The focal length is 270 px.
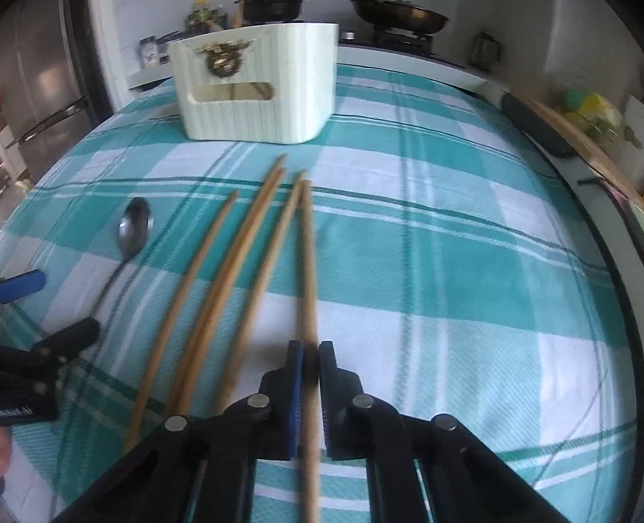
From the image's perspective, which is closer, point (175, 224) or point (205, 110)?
point (175, 224)

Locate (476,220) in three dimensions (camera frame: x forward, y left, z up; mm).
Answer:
(193, -127, 35)

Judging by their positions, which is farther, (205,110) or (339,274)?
(205,110)

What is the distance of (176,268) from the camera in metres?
0.153

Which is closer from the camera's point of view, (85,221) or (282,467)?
(282,467)

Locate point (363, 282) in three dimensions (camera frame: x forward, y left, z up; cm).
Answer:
(15.2, -2.4, -1.2)

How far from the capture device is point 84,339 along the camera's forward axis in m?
0.103

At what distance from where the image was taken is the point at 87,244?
0.538 feet

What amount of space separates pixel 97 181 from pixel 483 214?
40.7 cm

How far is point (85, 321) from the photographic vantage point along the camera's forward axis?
109 mm

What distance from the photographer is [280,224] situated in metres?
0.174

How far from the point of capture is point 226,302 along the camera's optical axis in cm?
13.9

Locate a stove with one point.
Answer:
[403,42]

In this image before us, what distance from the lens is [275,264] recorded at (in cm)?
15.7

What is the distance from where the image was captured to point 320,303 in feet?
0.467

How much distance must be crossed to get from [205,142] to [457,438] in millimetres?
321

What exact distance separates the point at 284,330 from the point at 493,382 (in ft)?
0.390

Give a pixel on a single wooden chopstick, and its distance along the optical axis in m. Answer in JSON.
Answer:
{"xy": [308, 281], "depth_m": 0.149}

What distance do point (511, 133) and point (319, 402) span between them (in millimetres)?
525
